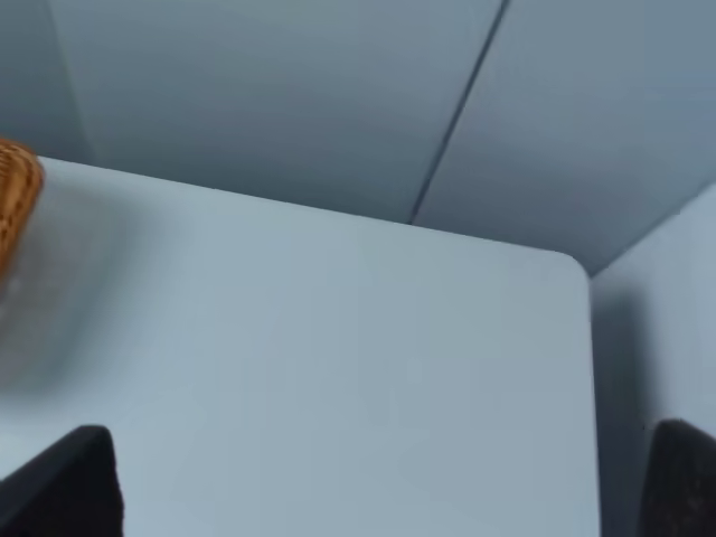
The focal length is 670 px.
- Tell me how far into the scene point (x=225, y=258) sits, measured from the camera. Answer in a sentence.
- The camera sees point (x=225, y=258) at a depth of 592 mm.
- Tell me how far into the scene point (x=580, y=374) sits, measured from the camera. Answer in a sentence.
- The camera sees point (x=580, y=374) at a depth of 589 mm.
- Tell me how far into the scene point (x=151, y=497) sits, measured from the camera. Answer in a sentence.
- The camera sees point (x=151, y=497) at a depth of 490 mm.
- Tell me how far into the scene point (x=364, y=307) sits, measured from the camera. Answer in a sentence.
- The camera sees point (x=364, y=307) at a depth of 589 mm.
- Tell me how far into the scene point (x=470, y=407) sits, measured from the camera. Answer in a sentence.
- The camera sees point (x=470, y=407) at a depth of 559 mm.
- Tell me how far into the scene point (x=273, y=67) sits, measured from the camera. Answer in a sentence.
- The camera sees point (x=273, y=67) at a depth of 589 mm.
